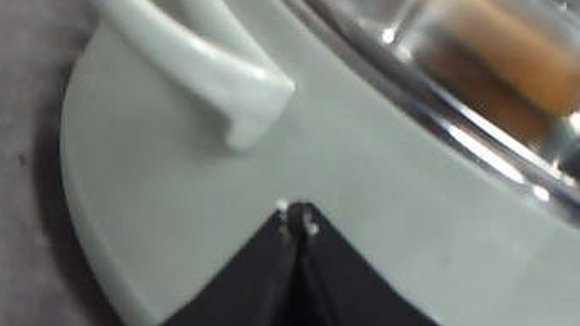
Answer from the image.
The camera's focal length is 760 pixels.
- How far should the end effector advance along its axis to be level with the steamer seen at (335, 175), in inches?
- 1.9 inches.
